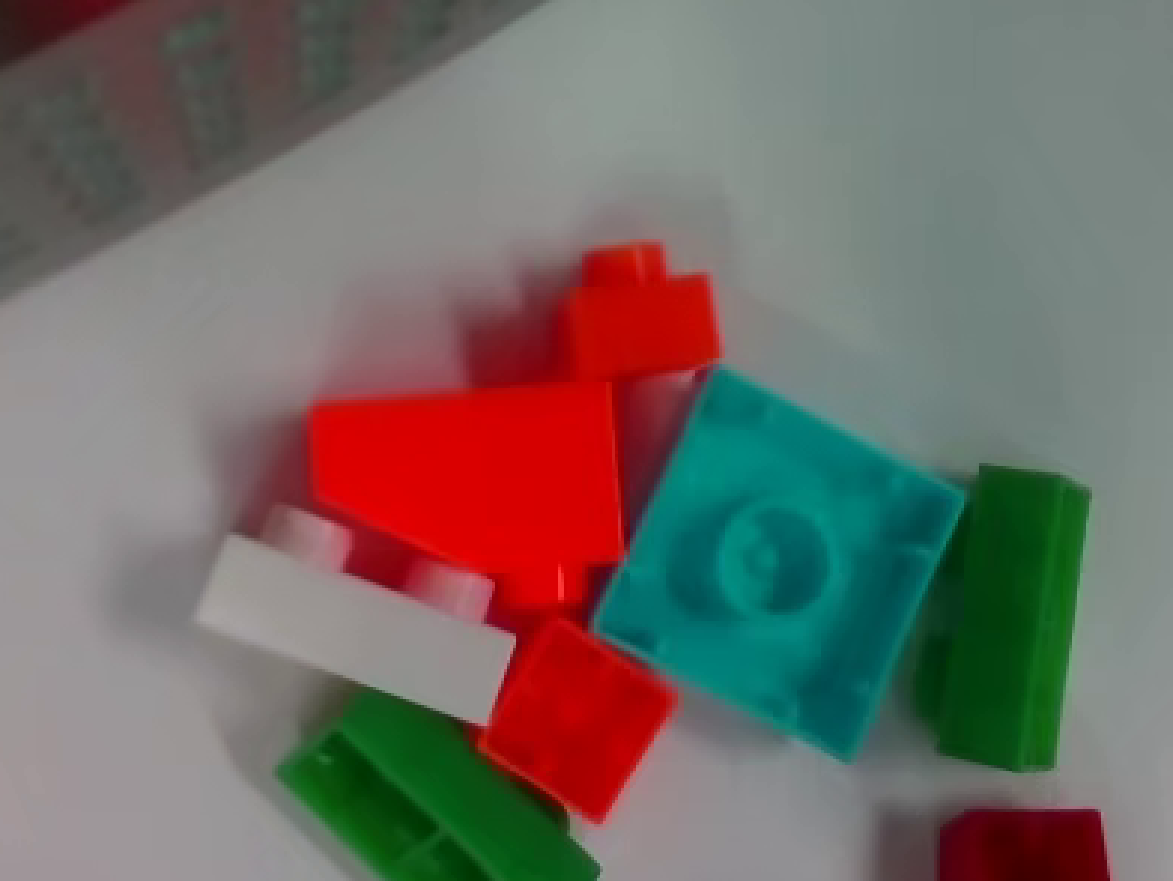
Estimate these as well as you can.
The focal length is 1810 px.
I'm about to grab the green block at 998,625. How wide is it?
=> about 0.015 m
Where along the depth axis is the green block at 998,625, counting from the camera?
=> about 0.192 m
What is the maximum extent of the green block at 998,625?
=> about 0.031 m
